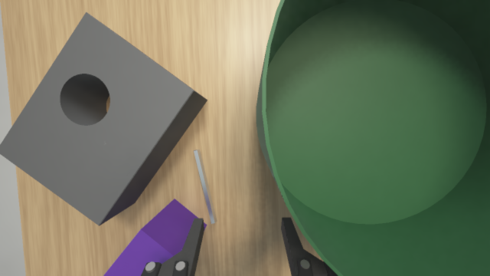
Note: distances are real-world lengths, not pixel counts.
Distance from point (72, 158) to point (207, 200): 98 mm
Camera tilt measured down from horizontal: 87 degrees
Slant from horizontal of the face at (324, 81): 0 degrees
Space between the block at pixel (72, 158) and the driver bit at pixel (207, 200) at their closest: 15 mm
